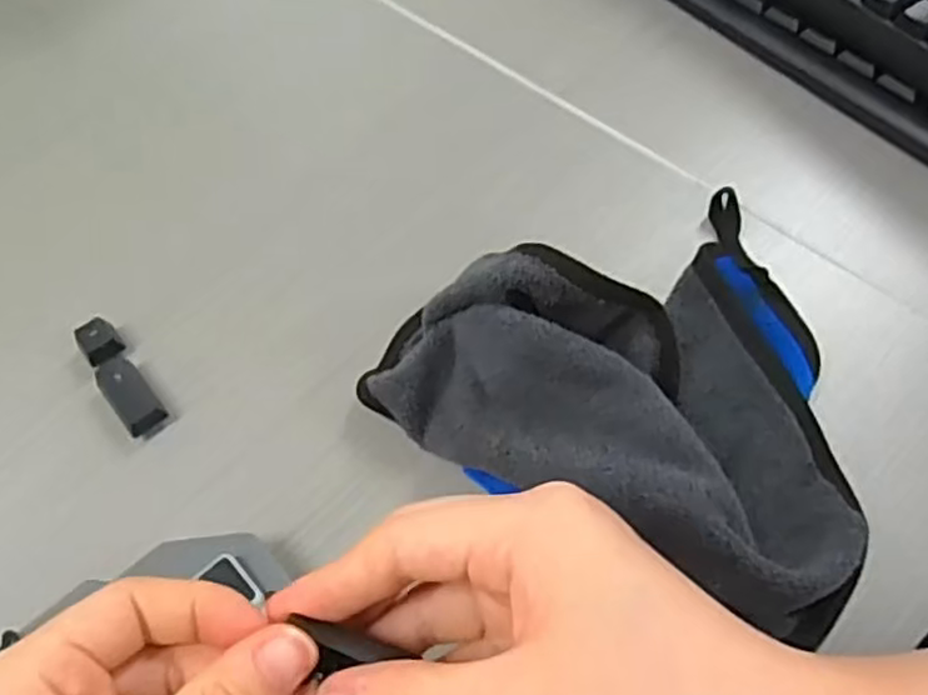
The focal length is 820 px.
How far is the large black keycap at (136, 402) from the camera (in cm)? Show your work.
Opposite edges: (105, 362), (153, 430)
Real size: about 3.5 cm
Size in the image = sqrt((153 - 105)^2 + (430 - 362)^2) = 83 px
Depth = focal length * real size / size in the image = 820 * 3.5 / 83 = 34.6 cm
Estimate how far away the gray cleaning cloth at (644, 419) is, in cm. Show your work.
Opposite edges: (400, 326), (863, 567)
Real size: about 20.1 cm
Size in the image = sqrt((863 - 400)^2 + (567 - 326)^2) = 522 px
Depth = focal length * real size / size in the image = 820 * 20.1 / 522 = 31.6 cm
